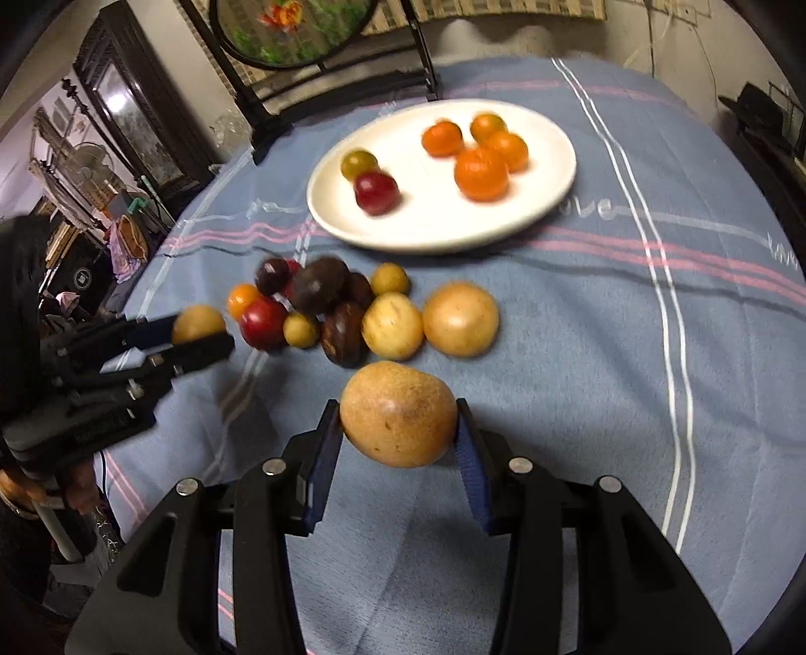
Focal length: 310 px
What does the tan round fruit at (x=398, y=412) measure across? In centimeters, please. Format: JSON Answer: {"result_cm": 4.2}
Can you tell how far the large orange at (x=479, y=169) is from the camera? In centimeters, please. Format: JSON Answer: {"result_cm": 21.1}
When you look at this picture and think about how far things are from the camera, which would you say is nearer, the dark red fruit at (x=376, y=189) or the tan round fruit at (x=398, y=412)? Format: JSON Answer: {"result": "tan round fruit"}
